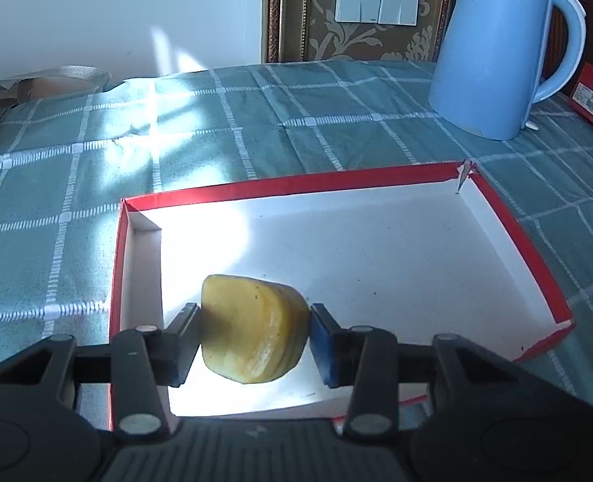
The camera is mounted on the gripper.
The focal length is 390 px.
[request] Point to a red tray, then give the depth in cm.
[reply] (295,185), 31.8 cm
